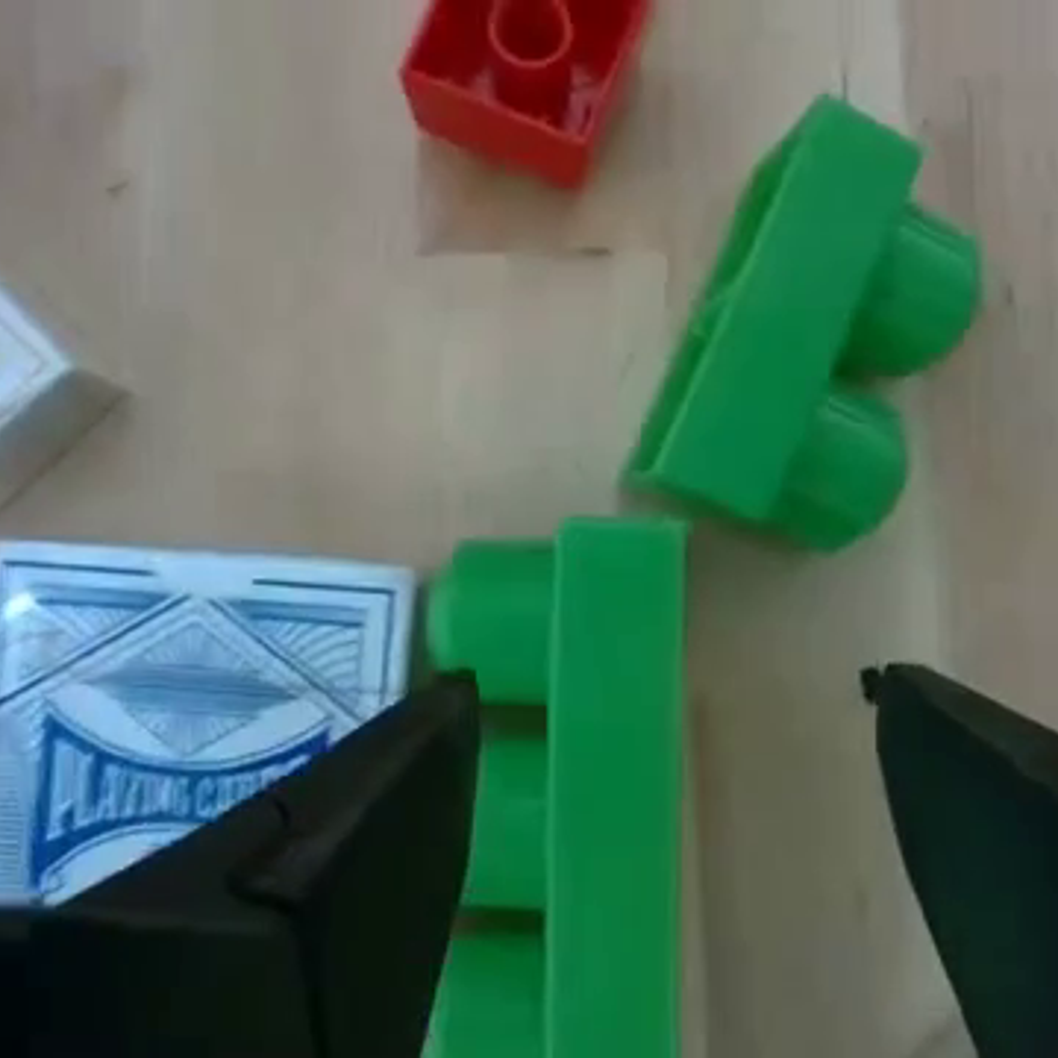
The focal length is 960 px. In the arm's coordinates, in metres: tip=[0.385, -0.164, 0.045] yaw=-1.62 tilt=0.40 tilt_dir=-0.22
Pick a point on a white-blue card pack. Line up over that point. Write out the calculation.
White-blue card pack: pixel (177, 671)
Spot straight below the gripper: (663, 681)
Offset right in the image ≈ -0.073 m
Offset up in the image ≈ 0.001 m
Image right, in the arm's axes = (cos(yaw), sin(yaw)) = (cos(-1.62), sin(-1.62)) = (-0.049, -0.999)
Image up, in the arm's axes = (-sin(yaw), cos(yaw)) = (0.999, -0.049)
Move = offset right × image right + offset up × image up = -0.073 × (-0.049, -0.999) + 0.001 × (0.999, -0.049) = (0.005, 0.073) m
Target = tip + move = (0.385, -0.164) + (0.005, 0.073) = (0.390, -0.091) m
Length of the move = √(0.005² + 0.073²) = 0.073 m
Lined up before the move (within 0.02 m)? 0.073 ≥ 0.02, so no
